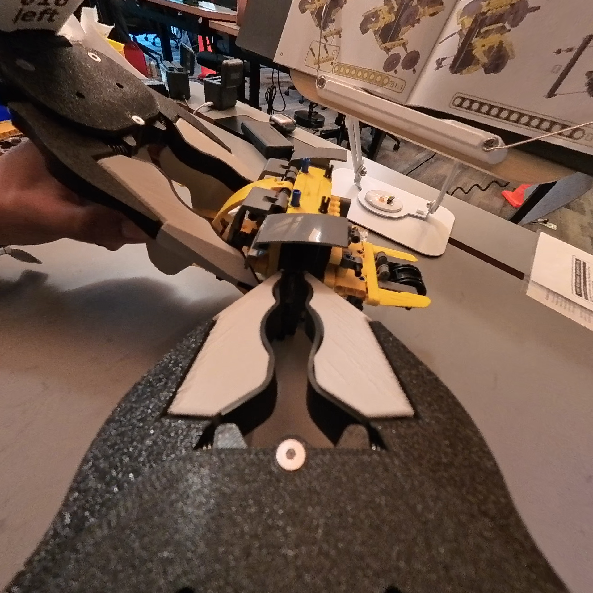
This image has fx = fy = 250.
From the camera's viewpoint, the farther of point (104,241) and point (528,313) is point (528,313).
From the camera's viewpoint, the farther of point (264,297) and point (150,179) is point (150,179).
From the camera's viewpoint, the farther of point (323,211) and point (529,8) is point (529,8).
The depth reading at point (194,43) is 2652 millimetres.
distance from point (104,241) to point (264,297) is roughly 124 millimetres
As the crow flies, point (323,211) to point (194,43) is 3811 millimetres.
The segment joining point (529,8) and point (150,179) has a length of 307 millimetres.
